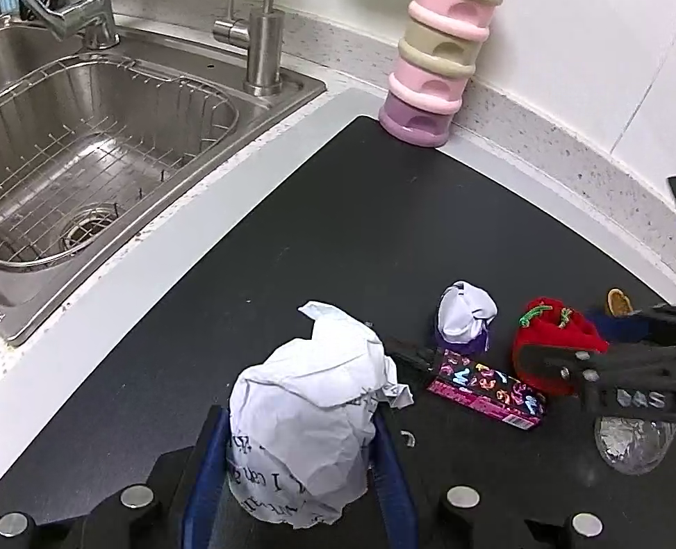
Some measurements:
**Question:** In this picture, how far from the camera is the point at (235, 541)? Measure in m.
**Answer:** 0.176 metres

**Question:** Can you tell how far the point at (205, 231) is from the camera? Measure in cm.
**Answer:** 29.1 centimetres

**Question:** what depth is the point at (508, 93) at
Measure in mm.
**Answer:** 408 millimetres

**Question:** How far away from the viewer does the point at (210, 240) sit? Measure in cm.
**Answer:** 28.7 centimetres

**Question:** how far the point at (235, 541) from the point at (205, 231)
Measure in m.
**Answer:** 0.204 metres

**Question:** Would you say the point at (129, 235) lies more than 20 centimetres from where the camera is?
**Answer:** yes

